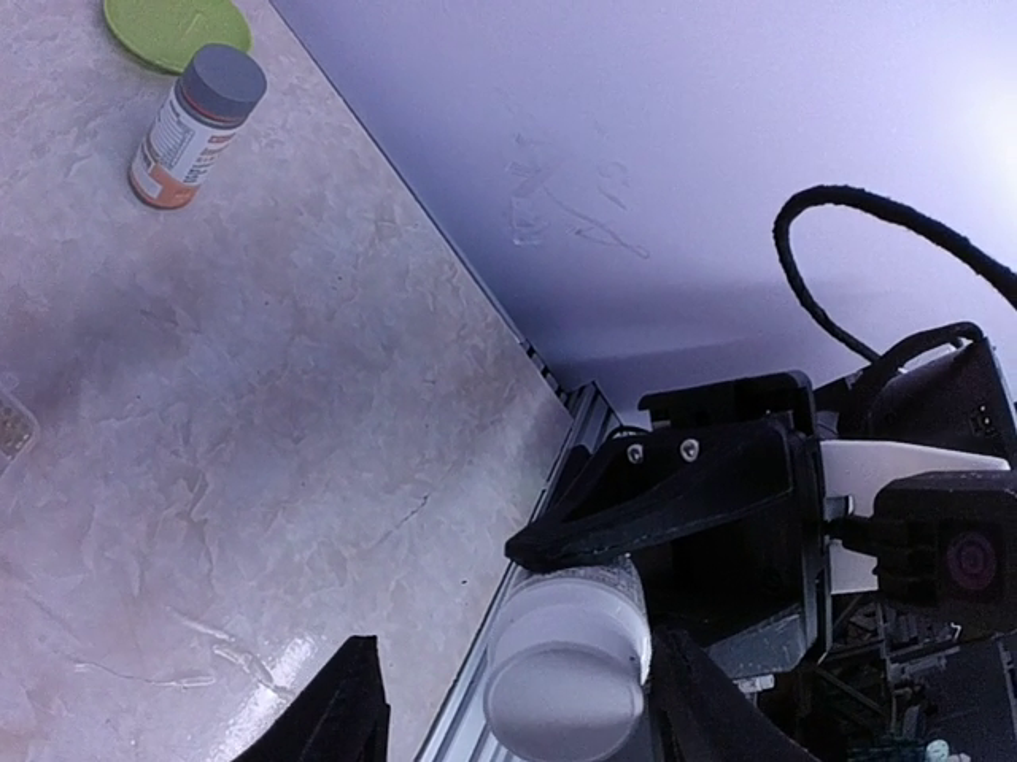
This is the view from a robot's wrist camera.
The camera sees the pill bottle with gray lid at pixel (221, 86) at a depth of 254 millimetres.
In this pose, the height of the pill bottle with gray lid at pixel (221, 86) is 109 millimetres.
